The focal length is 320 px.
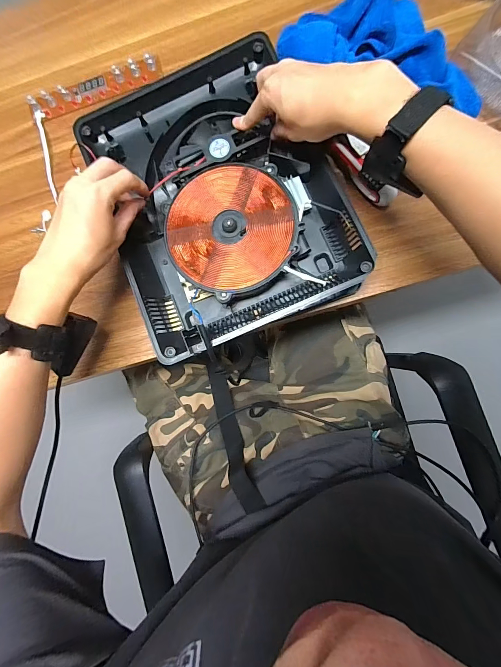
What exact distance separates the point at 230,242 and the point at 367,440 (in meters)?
0.369

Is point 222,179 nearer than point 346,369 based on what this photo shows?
Yes

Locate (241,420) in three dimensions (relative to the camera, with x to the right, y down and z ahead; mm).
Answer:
(-17, 161, 589)

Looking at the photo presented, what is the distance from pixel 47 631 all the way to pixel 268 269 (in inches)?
14.61

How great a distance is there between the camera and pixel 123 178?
327 mm

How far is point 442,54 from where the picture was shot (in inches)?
15.54

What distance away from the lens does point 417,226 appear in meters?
0.412

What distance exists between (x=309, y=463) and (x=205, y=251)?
0.351m

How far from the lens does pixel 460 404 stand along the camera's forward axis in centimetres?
45.7

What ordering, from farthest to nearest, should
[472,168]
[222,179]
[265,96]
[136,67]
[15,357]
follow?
[136,67], [222,179], [265,96], [15,357], [472,168]

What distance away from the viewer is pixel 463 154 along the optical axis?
0.239 meters

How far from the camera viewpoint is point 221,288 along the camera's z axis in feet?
1.220

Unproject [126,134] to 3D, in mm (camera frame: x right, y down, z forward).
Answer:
(-169, -272, 434)

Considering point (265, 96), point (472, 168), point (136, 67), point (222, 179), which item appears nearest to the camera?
point (472, 168)

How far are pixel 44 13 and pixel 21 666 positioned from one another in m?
0.796

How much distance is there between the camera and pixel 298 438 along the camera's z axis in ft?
1.704

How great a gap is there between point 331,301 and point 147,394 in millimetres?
372

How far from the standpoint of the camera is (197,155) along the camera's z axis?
0.399 m

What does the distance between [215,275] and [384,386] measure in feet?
1.211

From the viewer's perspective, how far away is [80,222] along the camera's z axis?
1.023ft

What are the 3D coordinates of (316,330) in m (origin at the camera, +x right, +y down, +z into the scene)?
(0.122, -0.006, 0.582)

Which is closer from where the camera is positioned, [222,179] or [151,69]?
[222,179]

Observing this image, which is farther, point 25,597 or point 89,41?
point 89,41
